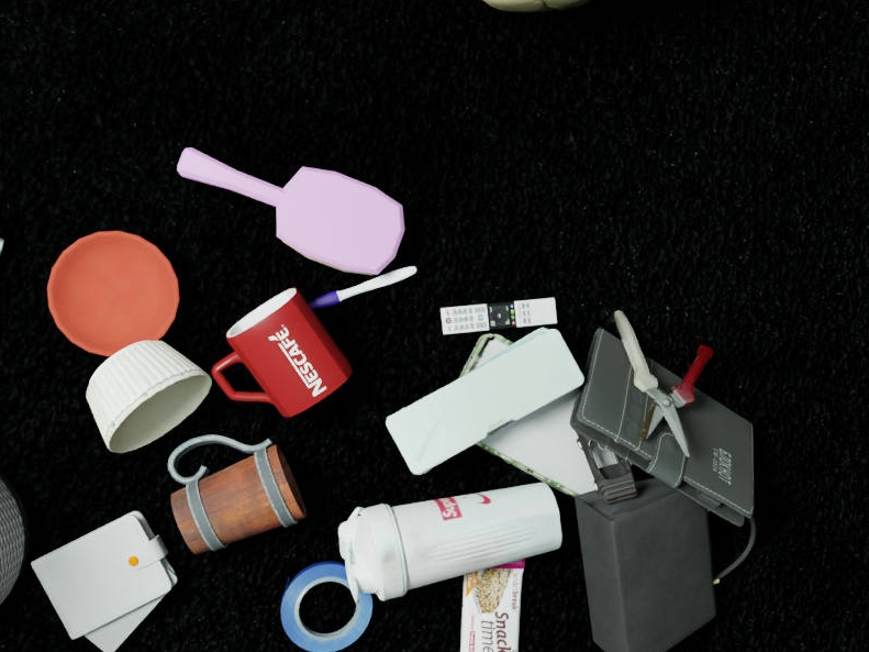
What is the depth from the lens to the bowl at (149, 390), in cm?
96.9
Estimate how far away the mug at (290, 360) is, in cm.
99.3
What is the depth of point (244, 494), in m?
0.960
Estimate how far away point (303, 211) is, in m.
0.999
